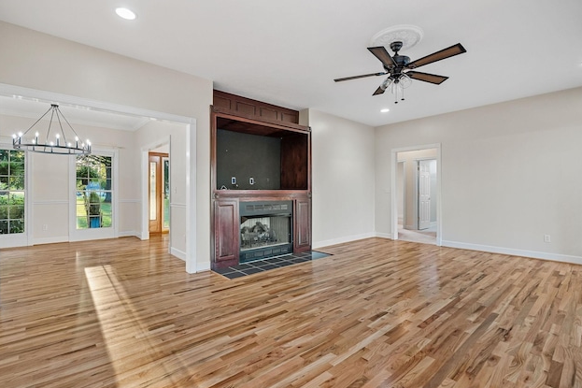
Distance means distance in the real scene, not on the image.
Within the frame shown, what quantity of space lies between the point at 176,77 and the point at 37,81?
1493 mm

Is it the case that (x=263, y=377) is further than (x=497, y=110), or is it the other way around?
(x=497, y=110)

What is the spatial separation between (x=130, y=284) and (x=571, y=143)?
696cm

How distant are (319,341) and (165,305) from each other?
5.48ft

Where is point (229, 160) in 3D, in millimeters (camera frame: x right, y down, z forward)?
(-1131, -617, 5236)

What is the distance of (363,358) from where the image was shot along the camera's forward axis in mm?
2028

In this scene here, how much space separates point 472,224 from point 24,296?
707cm

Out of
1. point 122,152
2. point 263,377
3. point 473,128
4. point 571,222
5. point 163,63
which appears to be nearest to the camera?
point 263,377

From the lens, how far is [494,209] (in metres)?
5.46

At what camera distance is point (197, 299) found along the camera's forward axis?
10.2ft

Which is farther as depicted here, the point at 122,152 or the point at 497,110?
the point at 122,152

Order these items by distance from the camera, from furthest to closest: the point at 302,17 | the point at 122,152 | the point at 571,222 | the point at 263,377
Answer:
the point at 122,152 > the point at 571,222 > the point at 302,17 > the point at 263,377

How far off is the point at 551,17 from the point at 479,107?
3.12 meters

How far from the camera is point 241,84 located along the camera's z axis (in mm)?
4473

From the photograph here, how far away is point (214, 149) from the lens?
431 centimetres

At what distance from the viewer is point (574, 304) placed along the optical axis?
2.99 meters

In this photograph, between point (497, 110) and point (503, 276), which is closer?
point (503, 276)

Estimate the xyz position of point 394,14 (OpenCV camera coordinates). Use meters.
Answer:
(0.97, -1.68, 2.68)

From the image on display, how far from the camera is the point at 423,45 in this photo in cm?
324

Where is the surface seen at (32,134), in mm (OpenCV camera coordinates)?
(-5530, -1278, 6083)

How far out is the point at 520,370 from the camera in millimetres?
1906

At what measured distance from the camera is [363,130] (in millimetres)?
7058

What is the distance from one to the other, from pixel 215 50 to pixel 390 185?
5.18 m
